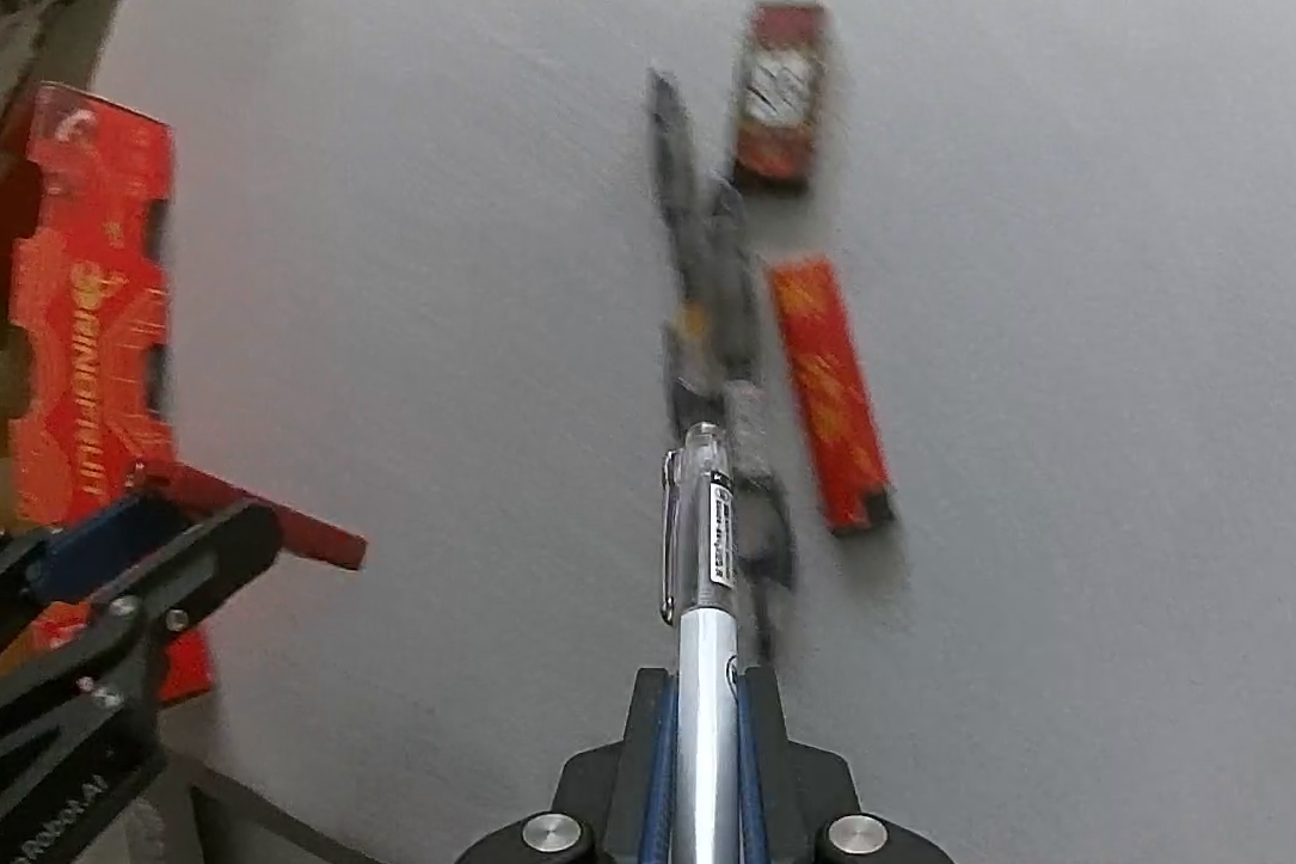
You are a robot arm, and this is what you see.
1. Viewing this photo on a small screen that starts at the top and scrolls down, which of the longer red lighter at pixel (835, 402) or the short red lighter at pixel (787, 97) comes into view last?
The longer red lighter
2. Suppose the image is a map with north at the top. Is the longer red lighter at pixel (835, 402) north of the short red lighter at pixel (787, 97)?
No
